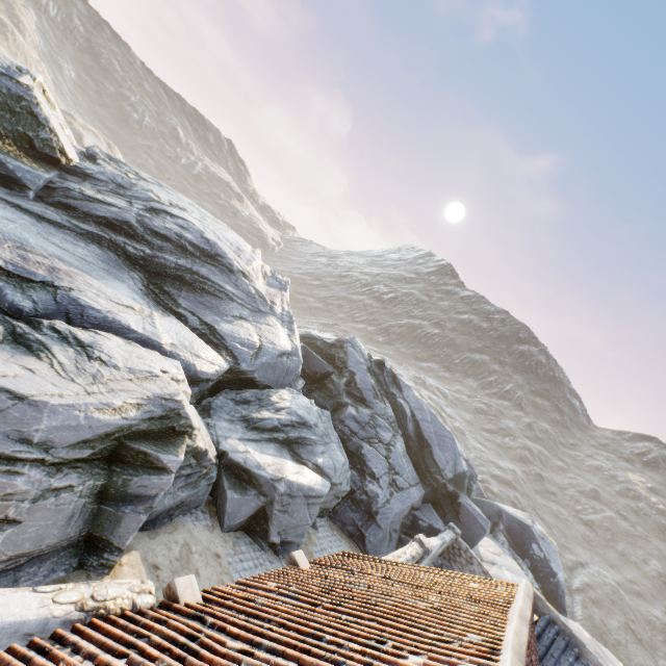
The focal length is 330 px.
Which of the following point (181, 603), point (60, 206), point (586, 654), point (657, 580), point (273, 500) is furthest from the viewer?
point (657, 580)

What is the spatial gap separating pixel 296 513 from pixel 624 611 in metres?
47.9

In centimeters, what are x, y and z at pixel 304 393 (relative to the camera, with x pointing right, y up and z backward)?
(-187, -398, -2175)

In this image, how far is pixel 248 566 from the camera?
1029 cm

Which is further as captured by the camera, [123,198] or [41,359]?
[123,198]

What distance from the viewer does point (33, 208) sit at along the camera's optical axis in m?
12.1

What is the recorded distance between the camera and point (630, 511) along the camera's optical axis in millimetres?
60625

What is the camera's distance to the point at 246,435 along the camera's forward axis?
13.0 m

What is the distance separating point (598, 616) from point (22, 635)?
48764mm

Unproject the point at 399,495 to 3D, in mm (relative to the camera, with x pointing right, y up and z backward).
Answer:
(3408, -8398, -17172)

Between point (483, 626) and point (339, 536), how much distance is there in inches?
476

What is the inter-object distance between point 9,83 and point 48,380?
1335 cm

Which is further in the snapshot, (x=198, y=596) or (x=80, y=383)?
(x=80, y=383)

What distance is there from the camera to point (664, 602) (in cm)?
4334

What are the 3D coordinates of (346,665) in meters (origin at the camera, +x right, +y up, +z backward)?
(0.14, -3.46, -3.46)

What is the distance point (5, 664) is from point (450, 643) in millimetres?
4647

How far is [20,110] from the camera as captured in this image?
1304 cm

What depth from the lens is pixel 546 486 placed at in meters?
54.7

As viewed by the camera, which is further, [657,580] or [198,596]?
[657,580]

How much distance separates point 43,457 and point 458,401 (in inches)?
2817

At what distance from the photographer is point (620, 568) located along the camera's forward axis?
45000 millimetres

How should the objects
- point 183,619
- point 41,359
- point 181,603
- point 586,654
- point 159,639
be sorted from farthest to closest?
point 41,359, point 586,654, point 181,603, point 183,619, point 159,639

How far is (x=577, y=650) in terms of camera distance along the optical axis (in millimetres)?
6230
